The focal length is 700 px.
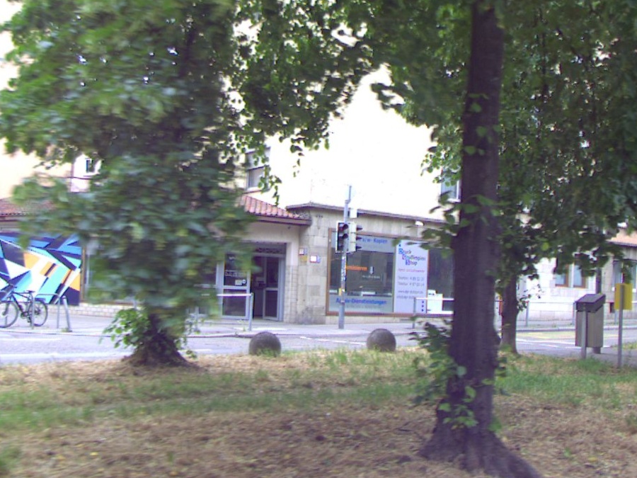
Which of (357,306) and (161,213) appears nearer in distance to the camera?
(161,213)

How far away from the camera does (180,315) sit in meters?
2.71

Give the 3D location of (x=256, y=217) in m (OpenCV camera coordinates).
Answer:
(-0.27, -0.09, 2.96)

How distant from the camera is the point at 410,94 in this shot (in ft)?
12.8

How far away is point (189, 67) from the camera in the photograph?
3484mm

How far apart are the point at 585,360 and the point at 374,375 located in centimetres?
439

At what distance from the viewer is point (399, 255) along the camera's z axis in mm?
24162

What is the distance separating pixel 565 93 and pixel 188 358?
4.95 meters

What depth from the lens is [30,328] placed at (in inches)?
622

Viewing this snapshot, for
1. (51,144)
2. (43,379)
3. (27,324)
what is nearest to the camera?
(51,144)

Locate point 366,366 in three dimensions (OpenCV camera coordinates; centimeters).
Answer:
(56, 149, 849)

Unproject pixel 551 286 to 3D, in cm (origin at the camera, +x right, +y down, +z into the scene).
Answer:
(938, 187, 2918)

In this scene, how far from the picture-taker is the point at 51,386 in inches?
251

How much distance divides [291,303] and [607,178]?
57.3ft

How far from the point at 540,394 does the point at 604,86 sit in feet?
10.2

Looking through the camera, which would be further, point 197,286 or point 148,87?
point 148,87

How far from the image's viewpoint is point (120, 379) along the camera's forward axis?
6.81m

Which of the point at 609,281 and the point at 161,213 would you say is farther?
the point at 609,281

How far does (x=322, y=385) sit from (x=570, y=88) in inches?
133

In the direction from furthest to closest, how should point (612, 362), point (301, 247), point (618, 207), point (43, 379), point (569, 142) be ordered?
1. point (301, 247)
2. point (612, 362)
3. point (43, 379)
4. point (569, 142)
5. point (618, 207)

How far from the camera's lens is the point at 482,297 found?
4.31 m

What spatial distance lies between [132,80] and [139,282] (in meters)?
1.03

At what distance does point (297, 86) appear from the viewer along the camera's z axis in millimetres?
3608
